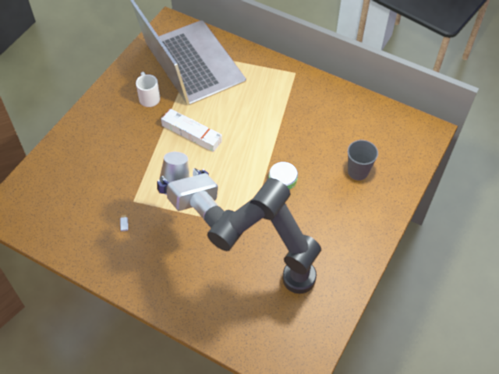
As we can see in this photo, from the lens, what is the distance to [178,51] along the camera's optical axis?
2.377 meters

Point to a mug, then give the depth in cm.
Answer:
(147, 90), 219.4 cm

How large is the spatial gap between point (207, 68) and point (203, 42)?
4.79 inches

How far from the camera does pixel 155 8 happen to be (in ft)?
11.531

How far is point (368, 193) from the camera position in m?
2.077

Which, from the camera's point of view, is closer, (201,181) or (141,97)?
(201,181)

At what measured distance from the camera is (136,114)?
2240 millimetres

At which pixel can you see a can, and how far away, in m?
(284, 174), 2.071 m

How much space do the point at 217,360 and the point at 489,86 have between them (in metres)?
2.082

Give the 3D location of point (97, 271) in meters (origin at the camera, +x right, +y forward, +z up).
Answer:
(-0.417, 1.929, -0.233)

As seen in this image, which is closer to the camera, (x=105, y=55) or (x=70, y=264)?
(x=70, y=264)

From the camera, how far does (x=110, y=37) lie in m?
3.400

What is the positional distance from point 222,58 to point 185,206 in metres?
0.748

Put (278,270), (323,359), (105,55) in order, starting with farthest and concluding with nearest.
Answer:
1. (105,55)
2. (278,270)
3. (323,359)

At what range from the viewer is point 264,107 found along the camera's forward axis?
2257mm

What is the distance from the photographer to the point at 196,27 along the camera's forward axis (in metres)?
2.441

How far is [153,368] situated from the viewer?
2.487m

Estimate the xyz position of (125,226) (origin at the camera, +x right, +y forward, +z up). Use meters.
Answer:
(-0.355, 2.000, -0.112)

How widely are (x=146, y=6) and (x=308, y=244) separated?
7.036 feet
